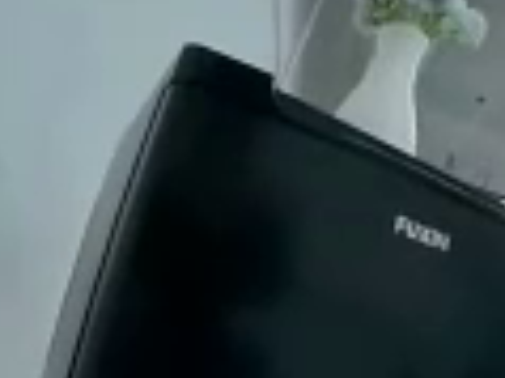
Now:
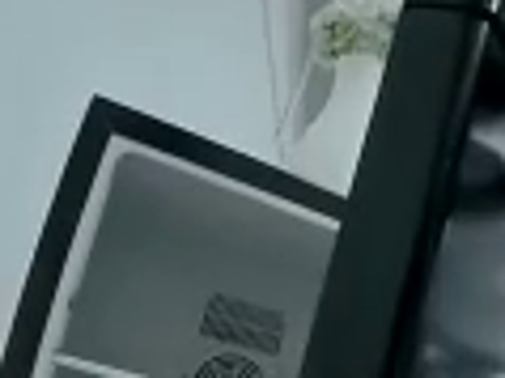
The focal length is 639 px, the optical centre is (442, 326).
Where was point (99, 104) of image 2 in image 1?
[192, 52]
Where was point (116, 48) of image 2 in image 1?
[146, 2]
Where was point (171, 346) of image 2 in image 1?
hidden
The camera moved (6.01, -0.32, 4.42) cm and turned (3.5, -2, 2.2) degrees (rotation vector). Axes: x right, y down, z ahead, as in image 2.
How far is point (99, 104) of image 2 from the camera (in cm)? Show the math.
Same point in image 1: (192, 52)
Lens distortion: too large to triangulate
Depth by eye ≈ 40.0 cm
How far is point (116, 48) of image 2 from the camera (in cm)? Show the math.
Same point in image 1: (146, 2)
Lens distortion: too large to triangulate
Depth by eye ≈ 92.2 cm
